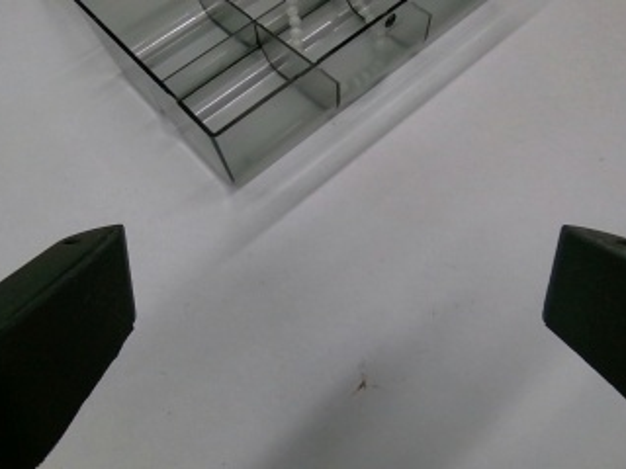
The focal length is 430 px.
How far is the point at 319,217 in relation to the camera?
18.7 cm

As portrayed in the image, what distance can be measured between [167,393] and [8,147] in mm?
161

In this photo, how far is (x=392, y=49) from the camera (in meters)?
0.199

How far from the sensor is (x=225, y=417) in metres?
0.155

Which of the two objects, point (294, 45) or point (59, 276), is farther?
point (294, 45)

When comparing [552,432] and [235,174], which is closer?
[552,432]

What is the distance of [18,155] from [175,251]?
0.358 feet

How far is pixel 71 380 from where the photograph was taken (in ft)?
0.237

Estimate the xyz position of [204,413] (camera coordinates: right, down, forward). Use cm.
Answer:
(-4.0, 6.7, 15.7)

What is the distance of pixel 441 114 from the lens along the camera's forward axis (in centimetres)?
20.5

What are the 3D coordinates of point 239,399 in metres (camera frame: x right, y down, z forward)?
(-0.027, 0.062, 0.158)

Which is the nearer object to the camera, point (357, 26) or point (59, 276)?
point (59, 276)

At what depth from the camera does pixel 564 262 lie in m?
0.090

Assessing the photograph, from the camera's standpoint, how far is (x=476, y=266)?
0.172m

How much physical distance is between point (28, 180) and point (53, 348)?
0.180 metres

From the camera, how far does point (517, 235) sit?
6.93 inches

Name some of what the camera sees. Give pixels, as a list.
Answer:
- box [284, 67]

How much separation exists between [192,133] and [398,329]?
119mm
